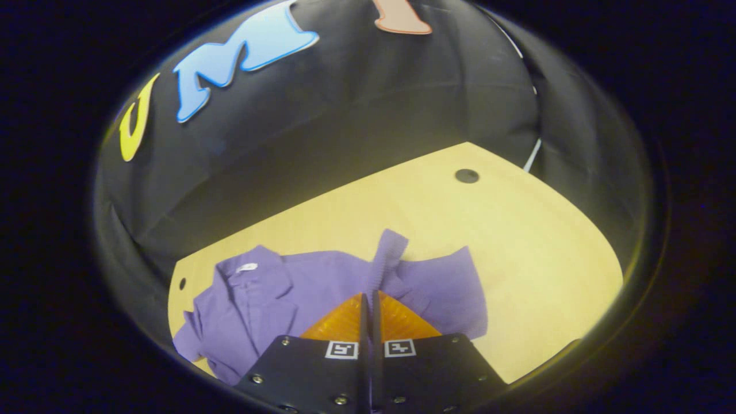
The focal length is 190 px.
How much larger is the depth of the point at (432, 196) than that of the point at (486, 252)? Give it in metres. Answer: About 0.113 metres
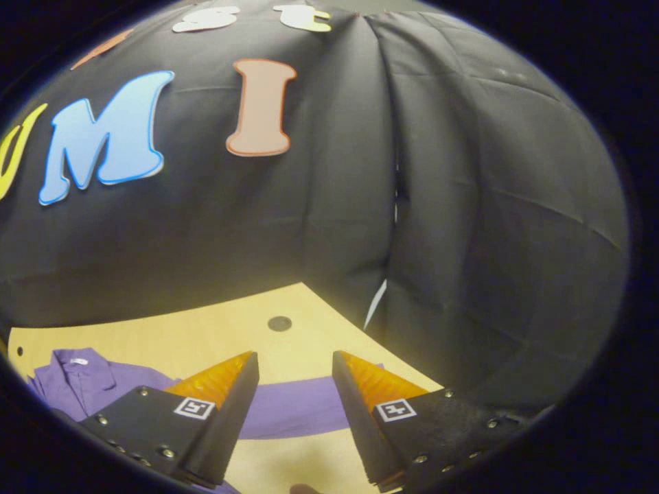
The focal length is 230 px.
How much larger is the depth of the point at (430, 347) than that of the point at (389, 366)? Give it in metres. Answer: About 0.228 metres
